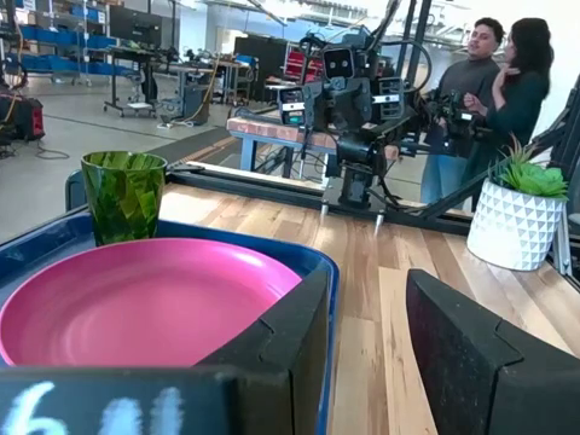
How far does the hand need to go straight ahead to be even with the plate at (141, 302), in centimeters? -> 23.2 centimetres
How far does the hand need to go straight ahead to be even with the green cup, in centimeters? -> 31.3 centimetres
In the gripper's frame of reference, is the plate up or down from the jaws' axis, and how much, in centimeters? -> 14.9 centimetres down
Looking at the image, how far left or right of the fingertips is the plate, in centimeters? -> 20.0 centimetres left
